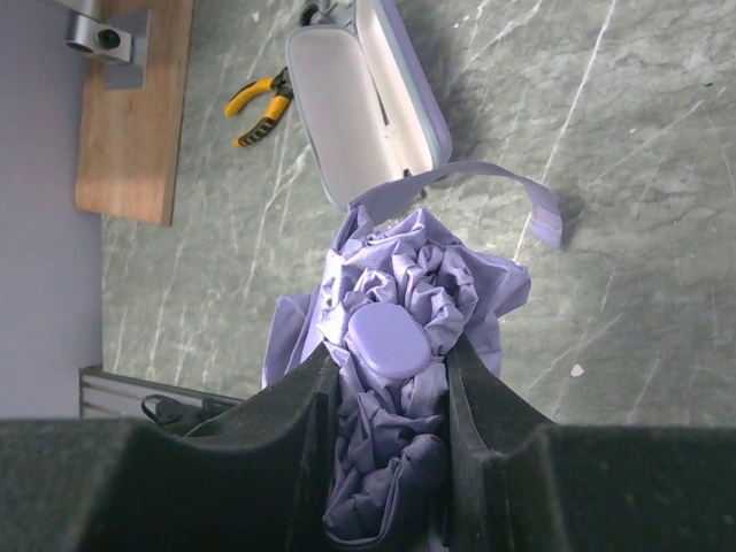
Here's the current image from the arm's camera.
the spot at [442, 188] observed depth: 43.1 cm
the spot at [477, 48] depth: 41.1 cm
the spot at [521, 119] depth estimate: 38.9 cm
